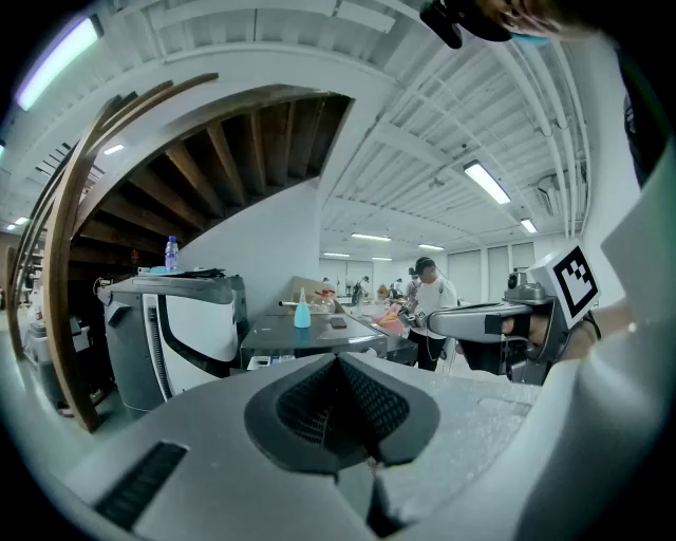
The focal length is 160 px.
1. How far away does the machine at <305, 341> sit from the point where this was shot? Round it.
Roughly 23 inches.
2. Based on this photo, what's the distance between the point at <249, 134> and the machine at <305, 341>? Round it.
Somewhere around 54 inches.
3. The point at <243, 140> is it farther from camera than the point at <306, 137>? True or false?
false
